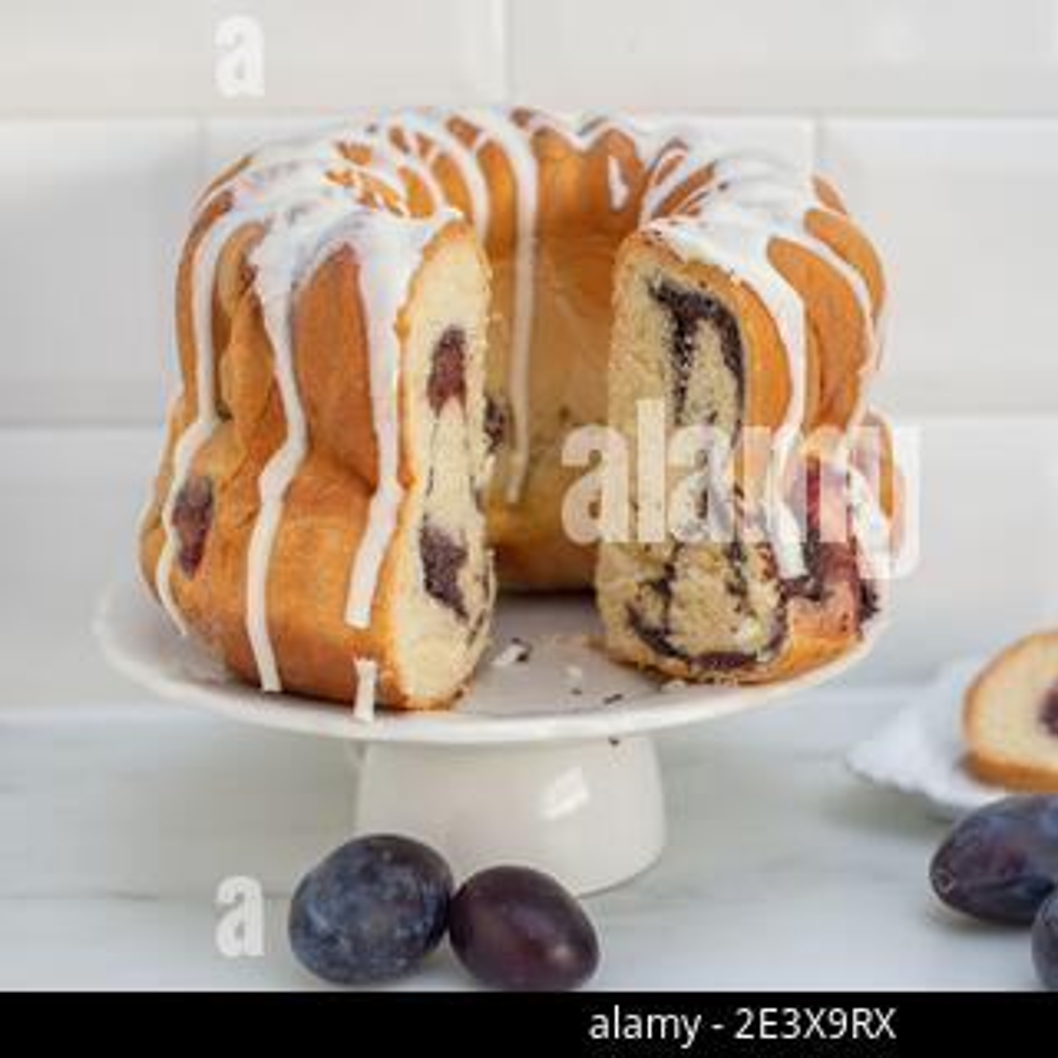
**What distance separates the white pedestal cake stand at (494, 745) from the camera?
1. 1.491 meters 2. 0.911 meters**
2

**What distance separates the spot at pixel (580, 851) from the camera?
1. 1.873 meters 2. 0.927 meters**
2

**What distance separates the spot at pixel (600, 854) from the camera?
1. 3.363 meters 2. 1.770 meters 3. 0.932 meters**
3

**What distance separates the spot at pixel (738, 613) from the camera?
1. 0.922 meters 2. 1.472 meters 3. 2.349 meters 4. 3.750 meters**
1

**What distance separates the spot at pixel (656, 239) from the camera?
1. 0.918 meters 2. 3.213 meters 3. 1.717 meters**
1

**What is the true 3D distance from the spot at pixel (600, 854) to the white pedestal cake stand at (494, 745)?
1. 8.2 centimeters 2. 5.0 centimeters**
2

